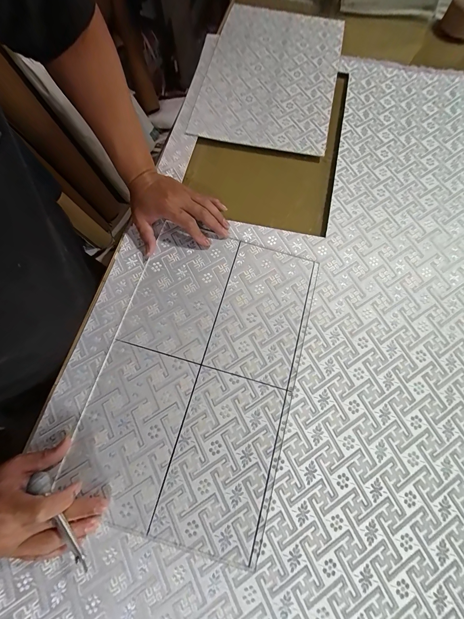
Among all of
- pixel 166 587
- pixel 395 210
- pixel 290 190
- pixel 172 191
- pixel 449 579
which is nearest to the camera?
pixel 449 579

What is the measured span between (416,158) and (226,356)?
20.28 inches

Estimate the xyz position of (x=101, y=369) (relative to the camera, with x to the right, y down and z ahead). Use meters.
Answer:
(-0.185, 0.086, 0.370)

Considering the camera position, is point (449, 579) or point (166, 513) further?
point (166, 513)

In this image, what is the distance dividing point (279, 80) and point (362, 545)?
2.623 feet

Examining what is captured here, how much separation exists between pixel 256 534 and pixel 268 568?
3.6cm

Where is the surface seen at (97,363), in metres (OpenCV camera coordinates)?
(-0.193, 0.077, 0.372)

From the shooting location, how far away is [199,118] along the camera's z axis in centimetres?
51.3

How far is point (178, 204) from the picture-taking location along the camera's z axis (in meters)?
0.404

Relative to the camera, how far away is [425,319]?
1.300ft

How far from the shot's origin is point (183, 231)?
43.6 centimetres

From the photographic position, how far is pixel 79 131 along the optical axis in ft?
3.714

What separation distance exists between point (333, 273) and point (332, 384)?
17.4cm

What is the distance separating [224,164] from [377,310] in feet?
1.312

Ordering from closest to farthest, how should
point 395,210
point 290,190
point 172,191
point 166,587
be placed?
point 166,587 < point 172,191 < point 395,210 < point 290,190

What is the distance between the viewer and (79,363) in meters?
0.372

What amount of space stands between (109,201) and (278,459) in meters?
1.561

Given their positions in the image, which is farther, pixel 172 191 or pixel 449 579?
pixel 172 191

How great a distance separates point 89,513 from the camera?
1.004ft

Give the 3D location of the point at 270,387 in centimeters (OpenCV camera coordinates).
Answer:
(5.4, 10.9, 36.3)

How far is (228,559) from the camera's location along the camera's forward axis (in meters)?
0.306

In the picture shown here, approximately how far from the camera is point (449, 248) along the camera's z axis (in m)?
0.432

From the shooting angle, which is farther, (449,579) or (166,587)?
(166,587)
